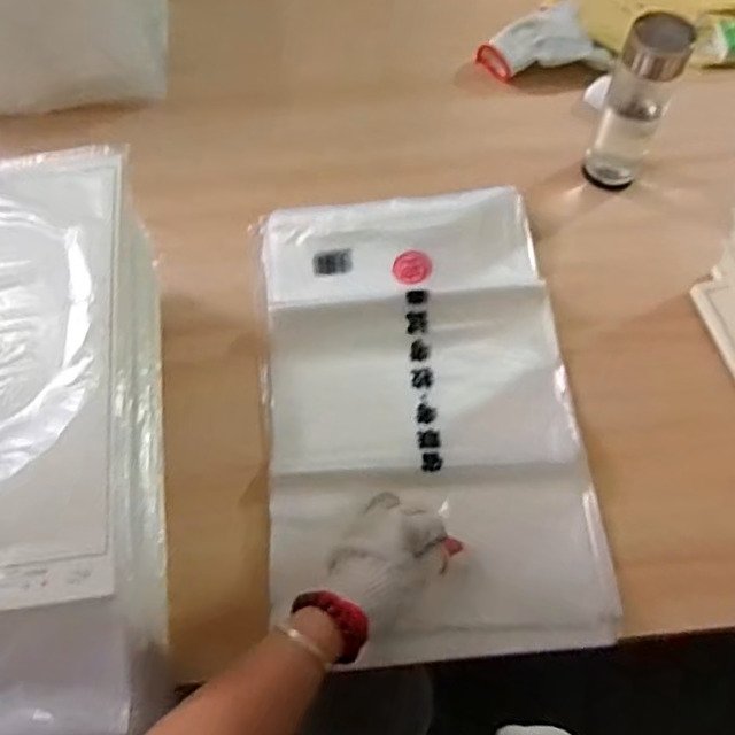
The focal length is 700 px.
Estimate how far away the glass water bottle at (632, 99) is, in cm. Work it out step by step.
Opposite edges: (668, 12), (592, 183)
Actual span ≈ 20.0 cm
Span in pixels = √((668 − 592)² + (183 − 12)²) = 187 px
Distance from the camera = focal length × actual span / span in pixels = 700 × 20.0 / 187 = 74.9 cm
